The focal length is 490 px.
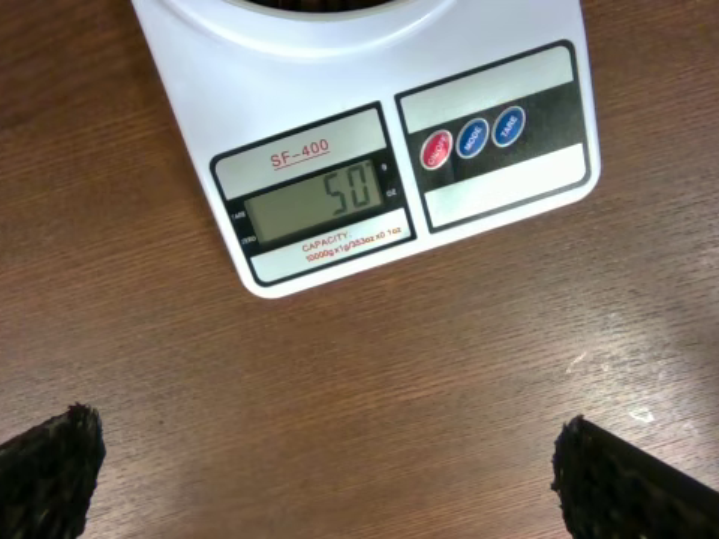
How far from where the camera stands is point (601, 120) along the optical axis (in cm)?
21.0

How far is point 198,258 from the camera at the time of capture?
0.21m

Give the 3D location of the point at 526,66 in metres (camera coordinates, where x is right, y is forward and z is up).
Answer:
(0.062, 0.182, 0.075)

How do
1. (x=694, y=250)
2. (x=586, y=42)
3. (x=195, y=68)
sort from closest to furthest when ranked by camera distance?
(x=195, y=68)
(x=586, y=42)
(x=694, y=250)

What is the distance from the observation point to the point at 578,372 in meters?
0.23

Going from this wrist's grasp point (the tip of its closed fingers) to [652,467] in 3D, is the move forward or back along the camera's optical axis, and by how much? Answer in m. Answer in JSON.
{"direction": "back", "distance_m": 0.020}

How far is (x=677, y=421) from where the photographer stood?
244mm

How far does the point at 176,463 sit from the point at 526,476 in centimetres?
17.2

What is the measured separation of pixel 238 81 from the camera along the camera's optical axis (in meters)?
0.17

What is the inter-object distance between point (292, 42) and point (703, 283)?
0.21 metres

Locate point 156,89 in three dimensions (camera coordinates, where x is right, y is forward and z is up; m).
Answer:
(-0.083, 0.194, 0.074)

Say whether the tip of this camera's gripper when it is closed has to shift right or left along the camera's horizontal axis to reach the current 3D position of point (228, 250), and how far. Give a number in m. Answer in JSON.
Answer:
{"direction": "left", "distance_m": 0.052}

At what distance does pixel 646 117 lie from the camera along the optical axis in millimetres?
211

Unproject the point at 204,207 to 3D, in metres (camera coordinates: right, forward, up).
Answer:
(-0.066, 0.205, 0.027)

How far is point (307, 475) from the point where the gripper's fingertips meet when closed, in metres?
0.16

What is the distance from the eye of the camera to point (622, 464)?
0.08 m

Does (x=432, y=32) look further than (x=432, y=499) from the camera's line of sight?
No

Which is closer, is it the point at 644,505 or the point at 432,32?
the point at 644,505

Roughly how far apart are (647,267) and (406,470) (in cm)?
14.7

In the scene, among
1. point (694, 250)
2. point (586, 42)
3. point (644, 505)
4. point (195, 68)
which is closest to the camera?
point (644, 505)

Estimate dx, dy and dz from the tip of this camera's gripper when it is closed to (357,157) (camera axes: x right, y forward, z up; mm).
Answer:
(4, 91, 76)

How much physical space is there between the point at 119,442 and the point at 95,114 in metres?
0.15

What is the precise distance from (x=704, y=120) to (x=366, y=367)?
182 millimetres

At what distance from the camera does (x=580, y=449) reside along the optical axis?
0.09 m

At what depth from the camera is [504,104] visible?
18.5 centimetres

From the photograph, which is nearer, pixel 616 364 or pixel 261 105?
pixel 261 105

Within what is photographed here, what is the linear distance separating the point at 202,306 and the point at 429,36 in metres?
0.14
